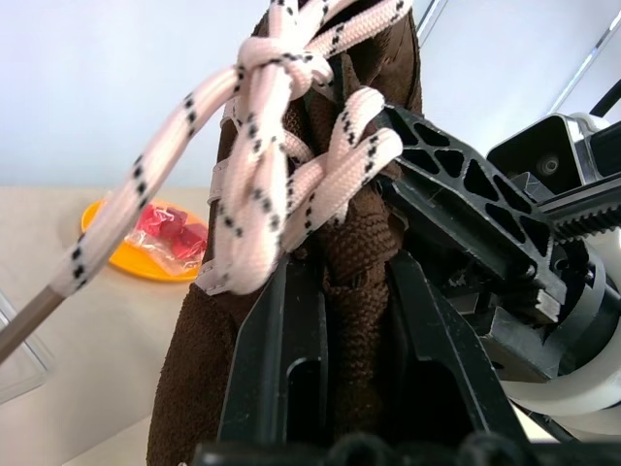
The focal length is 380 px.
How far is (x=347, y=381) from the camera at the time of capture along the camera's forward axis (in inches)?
2.59

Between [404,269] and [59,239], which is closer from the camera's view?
[404,269]

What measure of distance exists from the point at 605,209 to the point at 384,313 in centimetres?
7.2

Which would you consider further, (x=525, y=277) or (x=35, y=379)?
(x=35, y=379)

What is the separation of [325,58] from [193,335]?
0.077 meters

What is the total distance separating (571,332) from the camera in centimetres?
10.6

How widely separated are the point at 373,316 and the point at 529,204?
0.064 m

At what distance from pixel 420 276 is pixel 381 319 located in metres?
0.011

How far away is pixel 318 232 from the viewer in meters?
0.073

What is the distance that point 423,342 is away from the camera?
0.060m

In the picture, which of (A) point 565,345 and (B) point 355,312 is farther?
(A) point 565,345

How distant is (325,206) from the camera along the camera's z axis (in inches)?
2.77

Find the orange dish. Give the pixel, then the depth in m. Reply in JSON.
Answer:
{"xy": [134, 260], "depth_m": 0.484}

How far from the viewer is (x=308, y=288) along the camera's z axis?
67 mm

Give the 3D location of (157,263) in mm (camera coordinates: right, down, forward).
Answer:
(-201, 38, 503)

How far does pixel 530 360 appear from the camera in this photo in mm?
94

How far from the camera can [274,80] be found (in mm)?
68

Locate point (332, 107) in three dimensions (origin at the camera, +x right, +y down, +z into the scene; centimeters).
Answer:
(0.5, -2.7, 8.0)

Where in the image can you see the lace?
[262,185]
